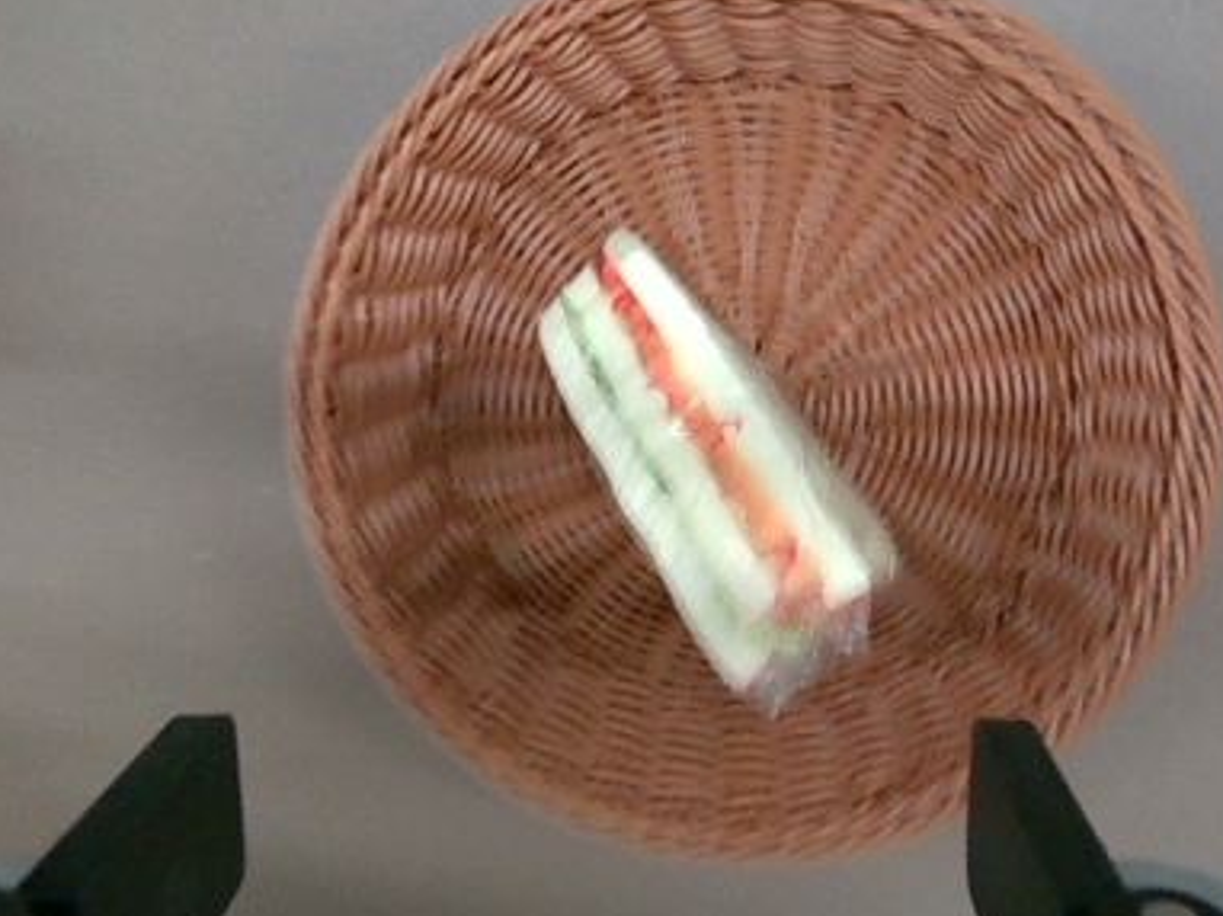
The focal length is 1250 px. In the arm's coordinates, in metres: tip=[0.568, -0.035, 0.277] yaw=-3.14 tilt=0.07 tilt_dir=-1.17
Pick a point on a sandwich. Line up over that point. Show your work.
Sandwich: at (705, 459)
Spot straight below the gripper: (679, 458)
Gap right in the image ≈ 0.008 m
Gap up in the image ≈ 0.000 m
Image right, in the arm's axes = (cos(yaw), sin(yaw)) = (cos(-3.14), sin(-3.14)) = (-1.000, -0.002)
Image up, in the arm's axes = (-sin(yaw), cos(yaw)) = (0.002, -1.000)
Move = gap right · image right + gap up · image up = 0.008 · (-1.000, -0.002) + 0.000 · (0.002, -1.000) = (-0.008, 0.000) m
Goal = tip + move = (0.568, -0.035) + (-0.008, 0.000) = (0.560, -0.035) m
Distance to move = √((-0.008)² + 0.000²) = 0.008 m
Lined up to begin with (within 0.02 m)? 0.008 < 0.02, so yes
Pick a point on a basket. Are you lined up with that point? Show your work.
Basket: at (1019, 193)
Spot straight below the gripper: (679, 458)
Gap right in the image ≈ 0.111 m
Gap up in the image ≈ 0.075 m
Image right, in the arm's axes = (cos(yaw), sin(yaw)) = (cos(-3.14), sin(-3.14)) = (-1.000, -0.002)
Image up, in the arm's axes = (-sin(yaw), cos(yaw)) = (0.002, -1.000)
Move = gap right · image right + gap up · image up = 0.111 · (-1.000, -0.002) + 0.075 · (0.002, -1.000) = (-0.111, -0.075) m
Goal = tip + move = (0.568, -0.035) + (-0.111, -0.075) = (0.457, -0.110) m
Distance to move = √((-0.111)² + (-0.075)²) = 0.134 m
Lined up (within 0.02 m)? 0.134 ≥ 0.02, so no
